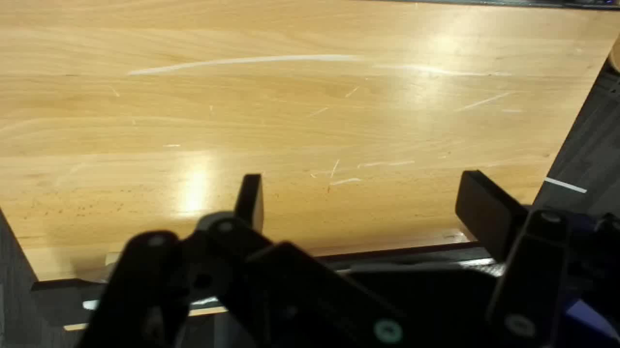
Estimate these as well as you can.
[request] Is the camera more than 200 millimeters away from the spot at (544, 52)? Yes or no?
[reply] Yes.
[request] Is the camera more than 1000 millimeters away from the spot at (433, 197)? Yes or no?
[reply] No.
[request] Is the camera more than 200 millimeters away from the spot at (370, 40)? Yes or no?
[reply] Yes.
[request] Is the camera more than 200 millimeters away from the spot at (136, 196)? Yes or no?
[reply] Yes.
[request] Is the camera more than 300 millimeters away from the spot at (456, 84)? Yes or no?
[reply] Yes.
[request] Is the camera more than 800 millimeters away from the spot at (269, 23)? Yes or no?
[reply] No.
